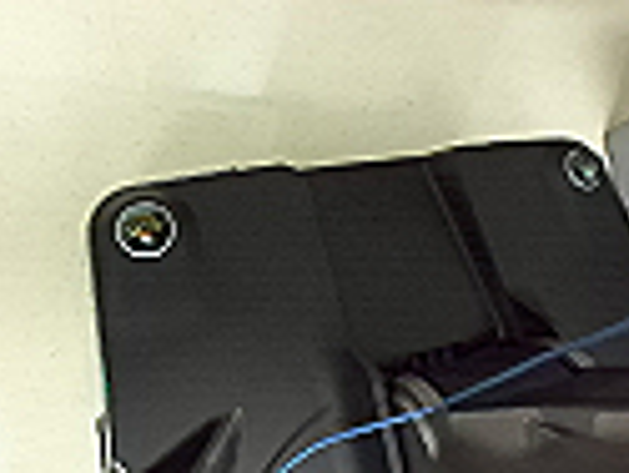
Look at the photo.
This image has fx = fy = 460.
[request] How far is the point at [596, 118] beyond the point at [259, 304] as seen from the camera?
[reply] 23.6 inches
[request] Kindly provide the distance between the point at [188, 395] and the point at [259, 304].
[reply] 4.0 inches
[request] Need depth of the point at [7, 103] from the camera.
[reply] 27.7 inches
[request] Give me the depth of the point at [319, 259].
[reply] 18.1 inches
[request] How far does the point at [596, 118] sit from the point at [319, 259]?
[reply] 35.4 inches
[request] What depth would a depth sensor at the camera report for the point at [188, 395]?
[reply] 15.8 inches
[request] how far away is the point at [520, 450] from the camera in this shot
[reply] 11.3 inches
